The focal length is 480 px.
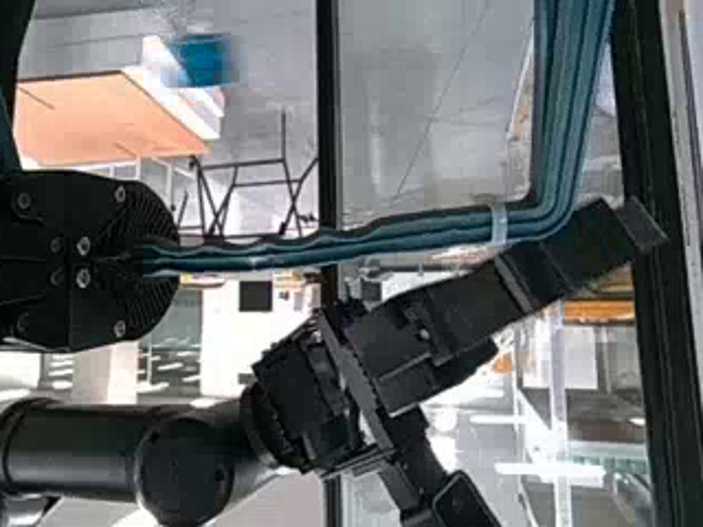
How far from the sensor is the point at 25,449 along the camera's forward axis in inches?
14.05

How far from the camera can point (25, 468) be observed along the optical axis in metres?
0.35

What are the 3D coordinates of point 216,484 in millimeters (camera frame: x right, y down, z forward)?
(-93, 152, 322)

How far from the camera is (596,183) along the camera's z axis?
116.3cm

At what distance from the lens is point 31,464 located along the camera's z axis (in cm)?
35.3

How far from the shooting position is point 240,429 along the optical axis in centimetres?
33.8

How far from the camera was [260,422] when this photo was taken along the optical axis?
331 millimetres

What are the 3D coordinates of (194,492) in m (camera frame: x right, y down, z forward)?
(-0.107, 0.156, 0.318)

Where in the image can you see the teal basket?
[203,60]

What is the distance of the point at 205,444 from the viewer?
32.7 centimetres

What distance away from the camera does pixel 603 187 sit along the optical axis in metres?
1.16
